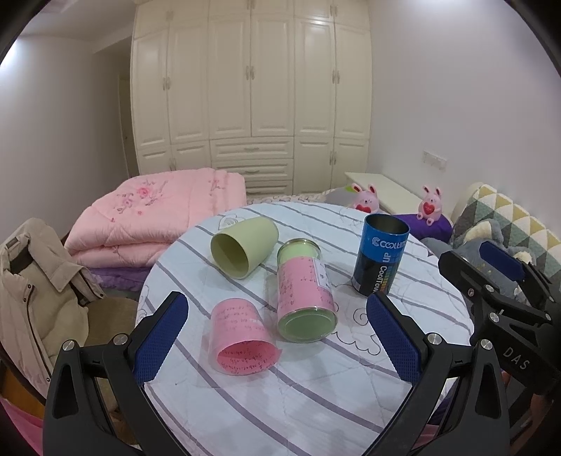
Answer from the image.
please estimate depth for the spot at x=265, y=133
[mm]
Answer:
Looks like 1848 mm.
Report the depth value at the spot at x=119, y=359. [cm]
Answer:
Somewhere near 5.0 cm.
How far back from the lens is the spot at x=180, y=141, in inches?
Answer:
70.0 in, roughly.
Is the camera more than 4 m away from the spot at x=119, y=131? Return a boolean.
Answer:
False
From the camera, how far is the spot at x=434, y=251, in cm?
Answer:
About 68.0 cm.
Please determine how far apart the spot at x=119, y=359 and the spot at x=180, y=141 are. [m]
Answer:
About 2.122 m, straight-line.
